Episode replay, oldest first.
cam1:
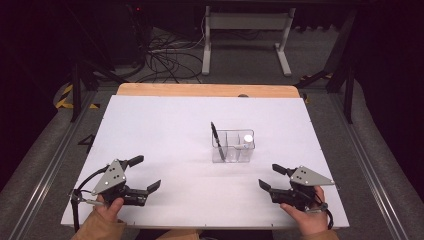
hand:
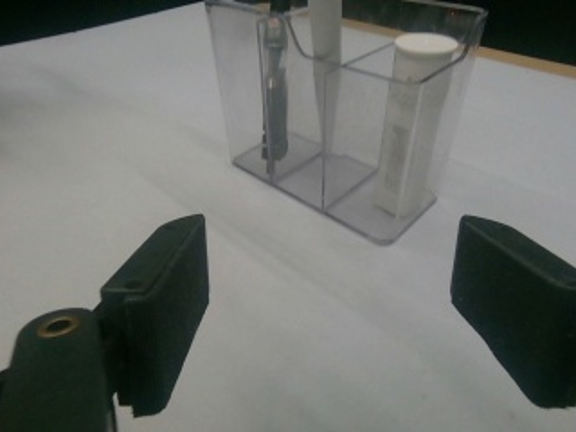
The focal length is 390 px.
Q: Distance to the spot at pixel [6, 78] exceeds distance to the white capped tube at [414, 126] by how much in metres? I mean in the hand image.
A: The gap is 0.243 m.
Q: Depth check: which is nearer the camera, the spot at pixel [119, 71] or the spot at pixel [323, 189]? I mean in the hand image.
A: The spot at pixel [323, 189] is closer to the camera.
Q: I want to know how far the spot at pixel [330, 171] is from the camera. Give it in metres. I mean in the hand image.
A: Somewhere near 0.201 m.
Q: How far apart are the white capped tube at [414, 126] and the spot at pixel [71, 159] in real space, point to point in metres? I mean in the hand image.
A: ~0.239 m
